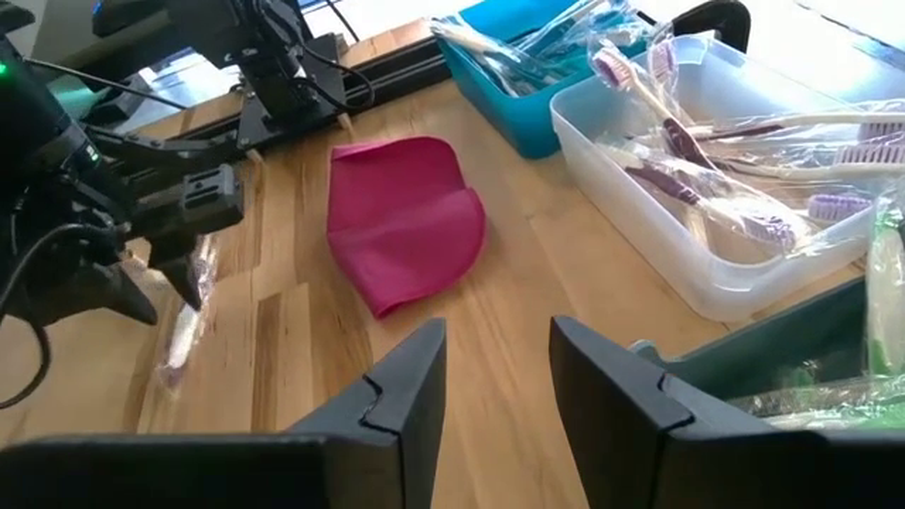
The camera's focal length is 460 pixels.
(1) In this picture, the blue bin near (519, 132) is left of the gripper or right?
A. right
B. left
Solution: A
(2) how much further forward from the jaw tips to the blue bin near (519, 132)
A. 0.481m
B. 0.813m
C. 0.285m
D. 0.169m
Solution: C
